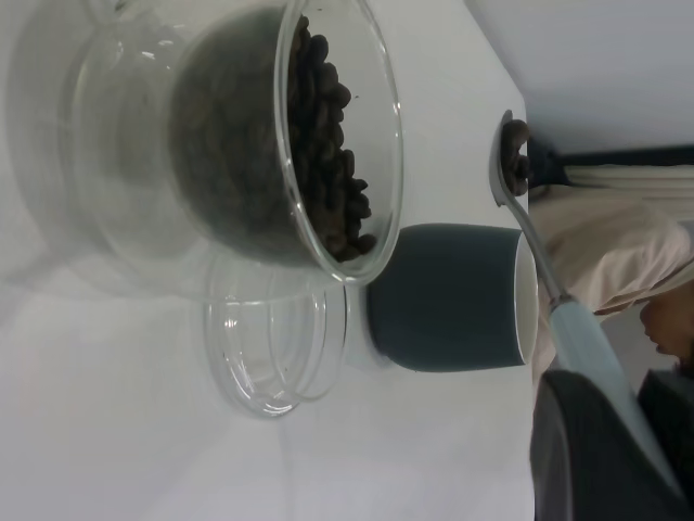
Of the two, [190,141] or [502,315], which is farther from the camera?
[502,315]

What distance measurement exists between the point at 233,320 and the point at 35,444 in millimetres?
99

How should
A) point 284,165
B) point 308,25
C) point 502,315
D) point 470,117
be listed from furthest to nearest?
1. point 470,117
2. point 502,315
3. point 308,25
4. point 284,165

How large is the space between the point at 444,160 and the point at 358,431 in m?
0.265

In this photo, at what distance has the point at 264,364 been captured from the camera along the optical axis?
29.6cm

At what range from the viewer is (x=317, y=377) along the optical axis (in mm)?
342

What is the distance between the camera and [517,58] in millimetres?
789

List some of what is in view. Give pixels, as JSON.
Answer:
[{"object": "spoon", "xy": [541, 272]}]

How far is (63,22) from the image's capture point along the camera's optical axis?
0.200m

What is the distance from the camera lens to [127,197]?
0.221 m

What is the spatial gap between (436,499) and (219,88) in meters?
0.418

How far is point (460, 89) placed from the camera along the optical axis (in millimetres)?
613

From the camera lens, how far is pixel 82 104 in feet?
0.675

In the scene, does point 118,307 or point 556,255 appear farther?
point 556,255

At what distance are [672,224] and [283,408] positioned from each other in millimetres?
963

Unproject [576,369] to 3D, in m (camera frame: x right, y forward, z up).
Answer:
(0.043, 0.128, -0.020)

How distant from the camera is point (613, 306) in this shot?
112.9 cm

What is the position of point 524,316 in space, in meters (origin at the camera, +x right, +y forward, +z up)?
(0.107, 0.418, -0.030)
